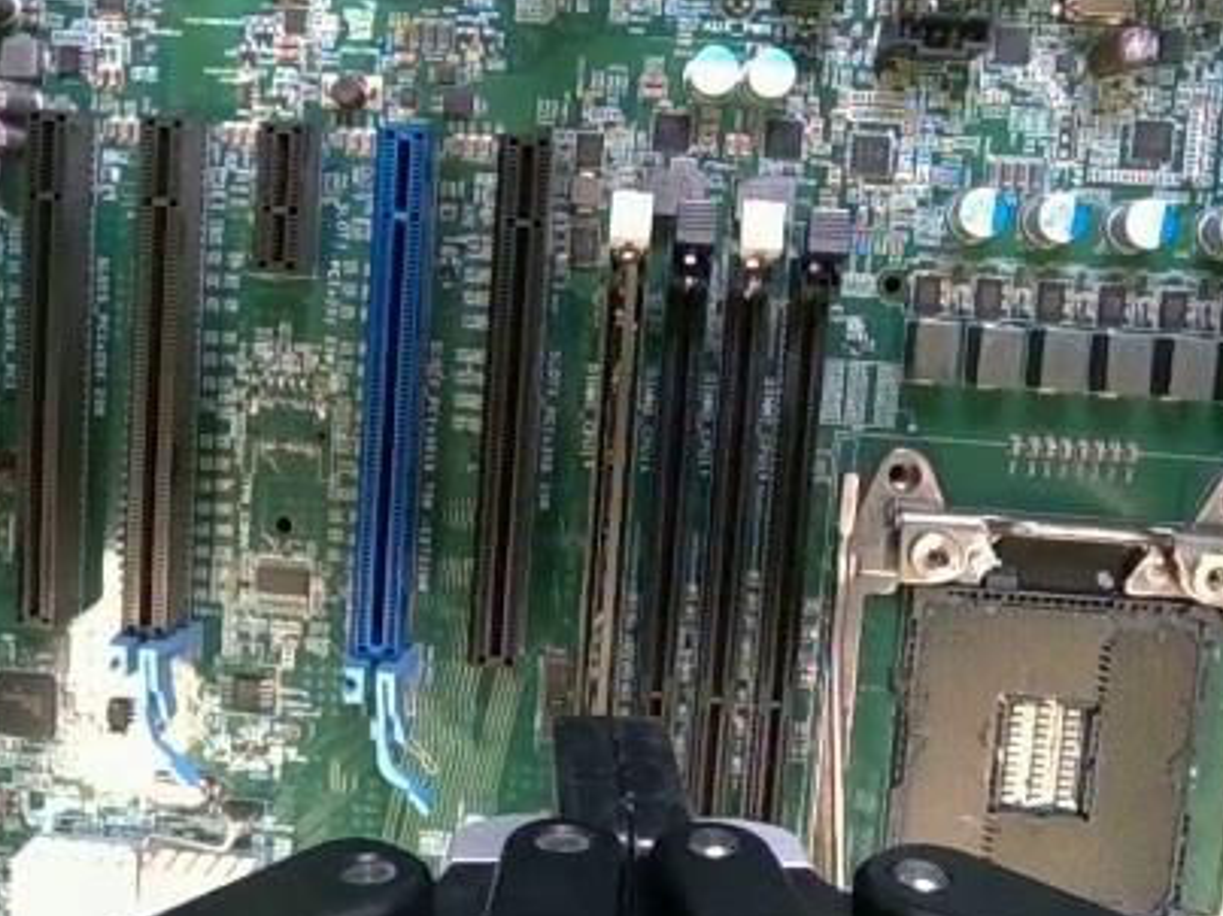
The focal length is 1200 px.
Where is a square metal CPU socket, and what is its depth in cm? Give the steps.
Position in the image: (1045, 705)
Endpoints: (903, 737), (1190, 762)
Size in pixels = sqrt((1190 - 903)^2 + (762 - 737)^2) = 288 px
Actual size ≈ 4.9 cm
Depth = focal length * actual size / size in pixels = 1200 * 4.9 / 288 = 20.4 cm
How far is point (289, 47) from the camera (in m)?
0.206
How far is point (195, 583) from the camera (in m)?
0.215
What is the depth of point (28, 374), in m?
0.204
